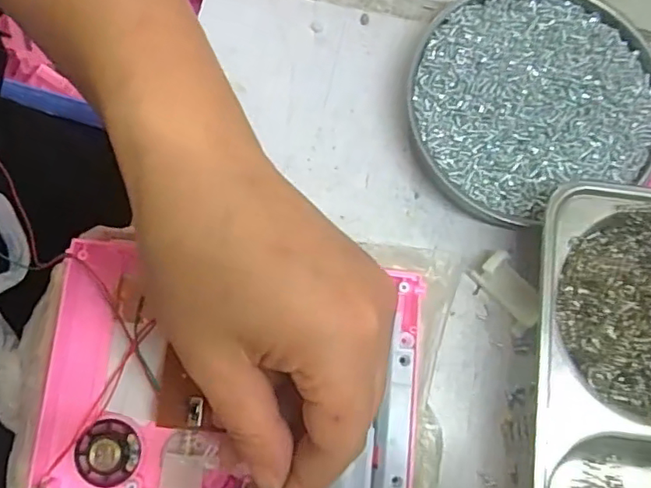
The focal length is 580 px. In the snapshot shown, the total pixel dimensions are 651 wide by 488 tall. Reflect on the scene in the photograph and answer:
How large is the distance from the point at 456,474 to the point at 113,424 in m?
0.167

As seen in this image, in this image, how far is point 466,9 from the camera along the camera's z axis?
320mm

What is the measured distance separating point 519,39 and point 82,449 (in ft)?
0.987

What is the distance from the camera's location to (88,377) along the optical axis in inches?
10.47

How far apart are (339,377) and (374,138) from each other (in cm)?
18.7

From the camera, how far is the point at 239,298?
16.9 cm

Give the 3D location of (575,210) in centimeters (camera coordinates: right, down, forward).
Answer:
(11.8, -1.6, 28.0)

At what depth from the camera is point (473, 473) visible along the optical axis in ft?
0.973

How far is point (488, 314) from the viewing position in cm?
31.4

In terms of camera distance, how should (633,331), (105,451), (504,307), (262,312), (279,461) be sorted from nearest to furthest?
(262,312) < (279,461) < (105,451) < (633,331) < (504,307)

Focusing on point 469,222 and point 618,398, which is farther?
point 469,222

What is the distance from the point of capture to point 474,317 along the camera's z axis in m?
0.314

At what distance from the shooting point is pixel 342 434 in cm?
18.2

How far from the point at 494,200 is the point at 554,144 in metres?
0.045

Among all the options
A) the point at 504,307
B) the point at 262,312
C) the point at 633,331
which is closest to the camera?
the point at 262,312

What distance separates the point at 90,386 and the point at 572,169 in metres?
0.263

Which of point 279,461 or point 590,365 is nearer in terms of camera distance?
point 279,461

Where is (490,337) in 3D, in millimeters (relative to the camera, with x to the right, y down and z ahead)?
(87, 49, 312)

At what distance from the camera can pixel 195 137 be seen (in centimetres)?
19.0

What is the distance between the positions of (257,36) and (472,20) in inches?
4.69

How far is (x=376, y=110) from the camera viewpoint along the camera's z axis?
13.07 inches

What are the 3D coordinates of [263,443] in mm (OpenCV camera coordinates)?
(-21, 66, 195)

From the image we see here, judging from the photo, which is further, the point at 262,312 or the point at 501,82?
the point at 501,82
